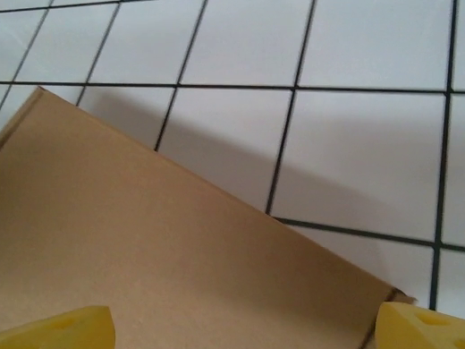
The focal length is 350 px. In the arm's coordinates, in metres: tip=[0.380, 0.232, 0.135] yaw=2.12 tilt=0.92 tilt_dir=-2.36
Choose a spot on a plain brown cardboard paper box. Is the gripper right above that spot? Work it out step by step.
Plain brown cardboard paper box: at (233, 310)
Where the gripper would land: (296, 335)
Gap right in the image ~ -0.030 m
Gap up in the image ~ 0.012 m
Image right, in the arm's axes = (cos(yaw), sin(yaw)) = (cos(2.12), sin(2.12)) = (-0.522, 0.853)
Image up, in the arm's axes = (-sin(yaw), cos(yaw)) = (-0.853, -0.522)
Move = gap right * image right + gap up * image up = -0.030 * (-0.522, 0.853) + 0.012 * (-0.853, -0.522) = (0.005, -0.032) m
New position = tip + move = (0.380, 0.232) + (0.005, -0.032) = (0.385, 0.200) m
Distance to move = sqrt(0.005**2 + (-0.032)**2) = 0.032 m
Lined up (within 0.02 m)? 0.032 >= 0.02, so no
